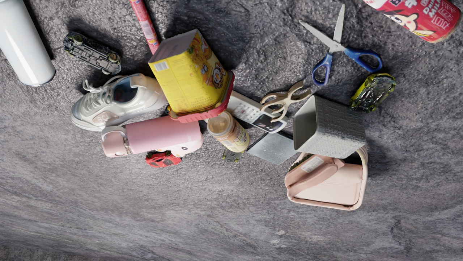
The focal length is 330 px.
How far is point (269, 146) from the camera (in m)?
0.801
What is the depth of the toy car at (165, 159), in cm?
92.6
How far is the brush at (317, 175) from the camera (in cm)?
74.1
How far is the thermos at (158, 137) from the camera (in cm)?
69.0
